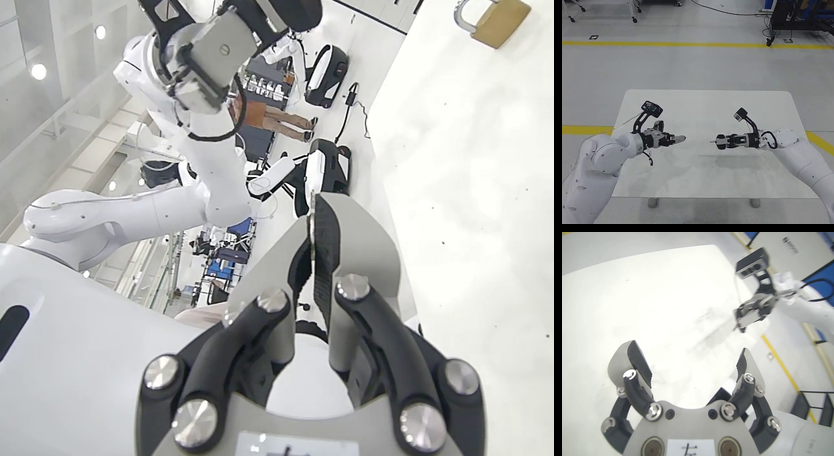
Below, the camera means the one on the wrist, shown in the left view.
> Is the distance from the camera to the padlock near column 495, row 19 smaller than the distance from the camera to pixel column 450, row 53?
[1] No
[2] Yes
[2]
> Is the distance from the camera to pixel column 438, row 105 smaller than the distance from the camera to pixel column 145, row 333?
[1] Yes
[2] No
[1]
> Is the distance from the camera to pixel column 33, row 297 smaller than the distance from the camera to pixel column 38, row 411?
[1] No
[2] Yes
[1]
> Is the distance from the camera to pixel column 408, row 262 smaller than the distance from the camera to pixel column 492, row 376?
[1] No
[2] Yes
[1]
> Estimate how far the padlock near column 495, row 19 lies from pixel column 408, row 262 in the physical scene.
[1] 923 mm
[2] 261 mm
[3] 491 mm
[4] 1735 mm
[2]
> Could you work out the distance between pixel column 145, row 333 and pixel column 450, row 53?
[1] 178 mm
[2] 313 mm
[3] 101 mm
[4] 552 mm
[4]
